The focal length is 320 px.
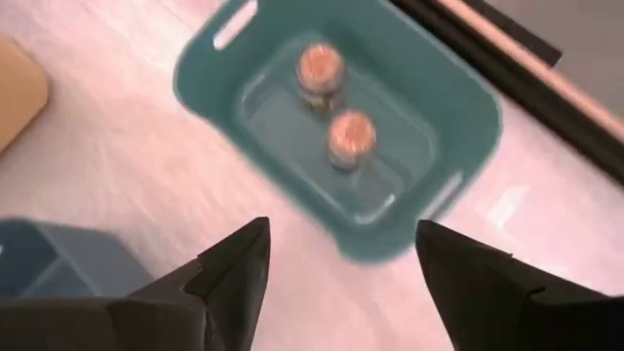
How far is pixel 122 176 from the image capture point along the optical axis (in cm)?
30.0

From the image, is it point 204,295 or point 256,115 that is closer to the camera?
point 204,295

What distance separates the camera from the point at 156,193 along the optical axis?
0.296 m

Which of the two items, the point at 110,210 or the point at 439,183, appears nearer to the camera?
the point at 439,183

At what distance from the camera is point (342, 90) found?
0.292m

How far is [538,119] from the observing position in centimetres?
28.1

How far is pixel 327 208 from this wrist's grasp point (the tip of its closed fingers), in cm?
17.1

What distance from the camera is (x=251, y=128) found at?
295 mm

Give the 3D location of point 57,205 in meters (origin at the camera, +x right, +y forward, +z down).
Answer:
(-0.249, 0.300, 0.027)

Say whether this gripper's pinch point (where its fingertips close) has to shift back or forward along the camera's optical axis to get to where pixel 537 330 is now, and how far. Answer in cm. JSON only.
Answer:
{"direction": "back", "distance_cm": 5.2}

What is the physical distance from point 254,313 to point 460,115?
0.680 feet

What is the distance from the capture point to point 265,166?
27.4 centimetres

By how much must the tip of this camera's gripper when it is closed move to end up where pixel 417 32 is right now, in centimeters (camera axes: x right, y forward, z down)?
(5.8, 10.3, -11.6)

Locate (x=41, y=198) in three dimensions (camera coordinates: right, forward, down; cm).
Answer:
(-26.5, 30.2, 2.0)

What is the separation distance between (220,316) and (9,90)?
329 mm

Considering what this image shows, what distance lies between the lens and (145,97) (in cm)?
30.7

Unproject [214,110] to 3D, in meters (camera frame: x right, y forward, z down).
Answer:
(-0.085, 0.264, -0.056)

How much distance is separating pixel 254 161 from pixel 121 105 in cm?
16.0

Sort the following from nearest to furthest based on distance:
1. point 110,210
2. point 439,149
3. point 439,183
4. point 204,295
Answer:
point 204,295 → point 439,183 → point 439,149 → point 110,210

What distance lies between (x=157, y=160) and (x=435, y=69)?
0.836 ft

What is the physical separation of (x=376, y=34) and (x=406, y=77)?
4.1 centimetres

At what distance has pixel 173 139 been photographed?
301 mm

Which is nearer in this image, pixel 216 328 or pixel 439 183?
pixel 216 328

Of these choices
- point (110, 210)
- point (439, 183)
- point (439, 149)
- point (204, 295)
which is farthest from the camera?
point (110, 210)

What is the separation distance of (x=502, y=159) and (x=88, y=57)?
41.0cm

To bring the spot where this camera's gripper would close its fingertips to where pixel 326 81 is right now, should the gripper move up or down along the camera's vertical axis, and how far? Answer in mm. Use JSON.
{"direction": "up", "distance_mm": 90}

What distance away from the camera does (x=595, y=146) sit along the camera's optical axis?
10.49 inches
